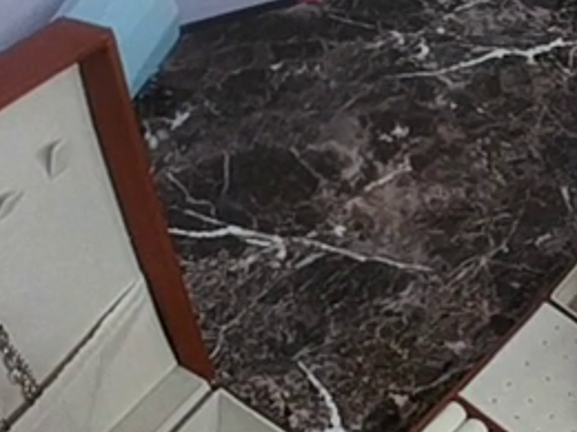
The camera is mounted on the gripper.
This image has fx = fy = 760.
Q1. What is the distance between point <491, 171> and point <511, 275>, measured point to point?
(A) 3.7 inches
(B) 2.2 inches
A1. (A) 3.7 inches

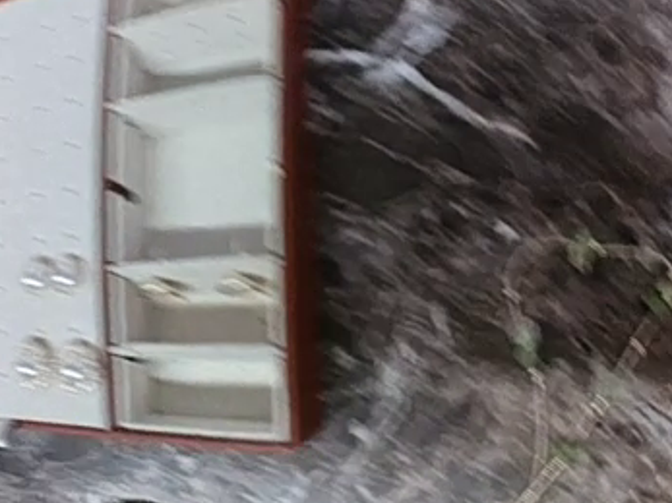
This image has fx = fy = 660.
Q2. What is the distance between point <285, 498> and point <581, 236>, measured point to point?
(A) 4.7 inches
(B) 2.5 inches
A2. (A) 4.7 inches

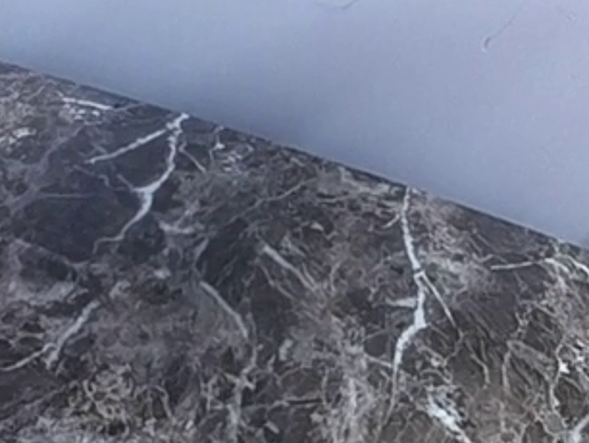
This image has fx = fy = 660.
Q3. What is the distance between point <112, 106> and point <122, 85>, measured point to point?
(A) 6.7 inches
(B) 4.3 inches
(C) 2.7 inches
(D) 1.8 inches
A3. (B) 4.3 inches

